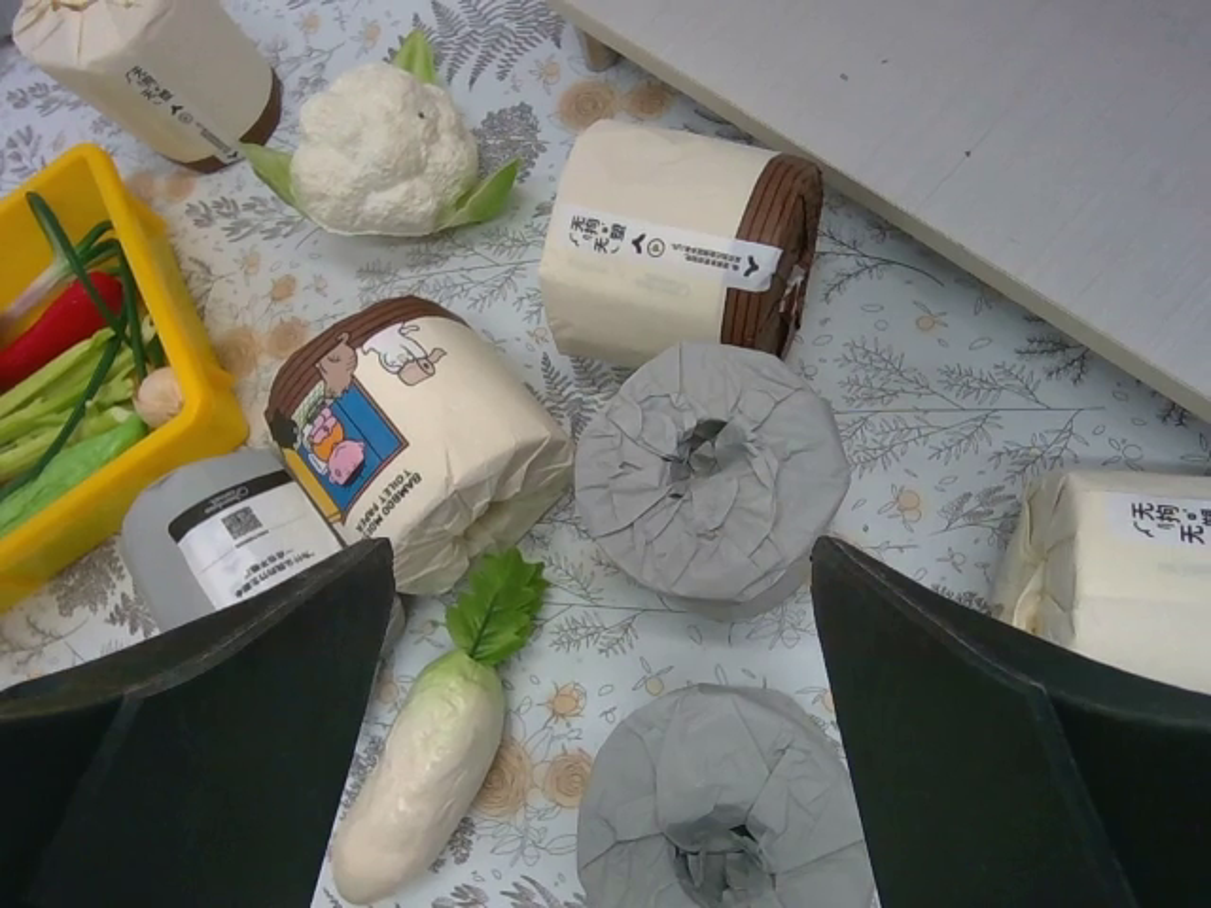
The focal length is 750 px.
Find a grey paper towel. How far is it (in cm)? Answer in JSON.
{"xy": [712, 471], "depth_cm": 28.9}
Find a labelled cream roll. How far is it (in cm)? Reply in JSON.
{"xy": [684, 231], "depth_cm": 32.0}
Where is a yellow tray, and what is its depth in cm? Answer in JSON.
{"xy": [82, 188], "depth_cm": 50.8}
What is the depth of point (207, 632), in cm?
9.5
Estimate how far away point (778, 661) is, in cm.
37.1
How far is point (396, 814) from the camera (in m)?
0.344
